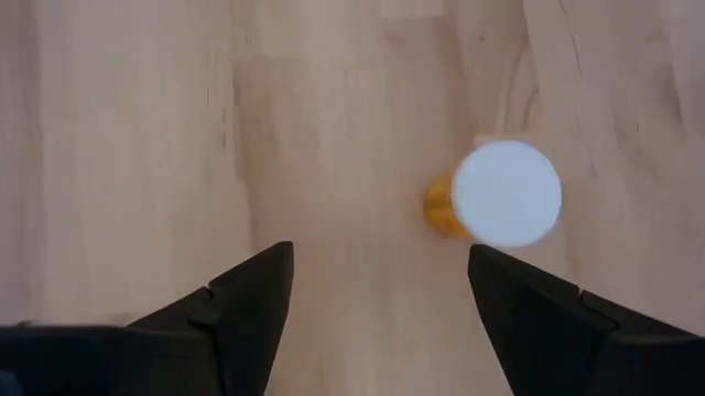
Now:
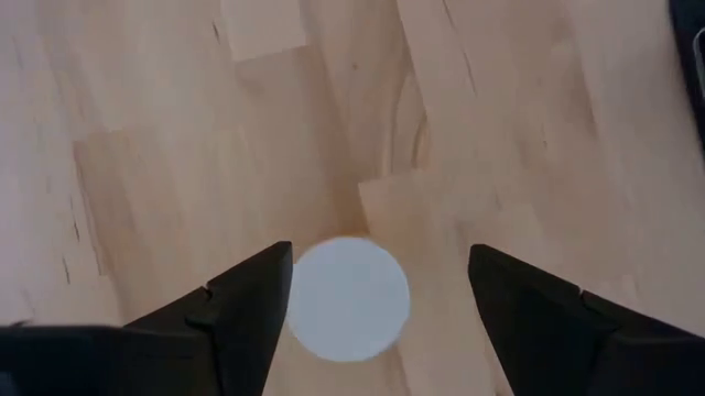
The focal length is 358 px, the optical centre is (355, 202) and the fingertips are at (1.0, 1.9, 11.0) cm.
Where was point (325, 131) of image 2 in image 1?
[451, 87]
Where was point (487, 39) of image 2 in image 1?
[593, 31]
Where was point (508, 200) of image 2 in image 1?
[602, 169]
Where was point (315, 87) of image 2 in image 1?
[447, 50]
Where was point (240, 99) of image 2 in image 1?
[383, 50]
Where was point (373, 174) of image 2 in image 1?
[488, 129]
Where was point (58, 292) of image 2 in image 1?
[199, 193]
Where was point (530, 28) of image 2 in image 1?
[629, 25]
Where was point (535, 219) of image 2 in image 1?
[626, 190]
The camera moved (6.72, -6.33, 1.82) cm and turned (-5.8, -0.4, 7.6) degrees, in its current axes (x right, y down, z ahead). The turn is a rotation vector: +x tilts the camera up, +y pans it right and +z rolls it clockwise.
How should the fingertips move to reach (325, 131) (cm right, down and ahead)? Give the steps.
Match in image 1: (451, 87)
Lens distortion: small
Corrected for the turn = (451, 87) rotated by (5.8, 0.4, -7.6) degrees = (438, 33)
Shift in x = 438 - 325 = 113 px
Pixels from centre = 438 - 355 = 83 px
Depth = (focal length * move right - pixels from centre * move ahead) / shift = (358 * 6.72 - 83 * 1.82) / 113 = (2405.76 - 151.06) / 113 = 2254.7 / 113 = 20.0 cm
Right of the camera = (x - centre x) * depth / focal length = (325 - 355) * 20.0 / 358 = -1.7 cm
Down from the camera = (y - centre y) * depth / focal length = (131 - 202) * 20.0 / 358 = -4.0 cm
Offset = (right, down, depth) - fingertips = (-1.7, -4.0, 20.0) - (1.0, 1.9, 11.0) = (-2.7, -5.9, 9.0) cm
If I closed now, would that point be between the fingertips? no
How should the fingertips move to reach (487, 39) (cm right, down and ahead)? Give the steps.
Match in image 1: (593, 31)
Lens distortion: small
Corrected for the turn = (593, 31) rotated by (5.8, 0.4, -7.6) degrees = (582, -50)
Shift in x = 582 - 487 = 95 px
Pixels from centre = 582 - 355 = 227 px
Depth = (focal length * move right - pixels from centre * move ahead) / shift = (358 * 6.72 - 227 * 1.82) / 95 = (2405.76 - 413.14) / 95 = 1992.62 / 95 = 21.0 cm
Right of the camera: about 7.9 cm
Down from the camera: about -9.7 cm
Offset = (right, down, depth) - fingertips = (7.9, -9.7, 21.0) - (1.0, 1.9, 11.0) = (6.9, -11.6, 10.0) cm
If I closed now, would that point be between the fingertips? no
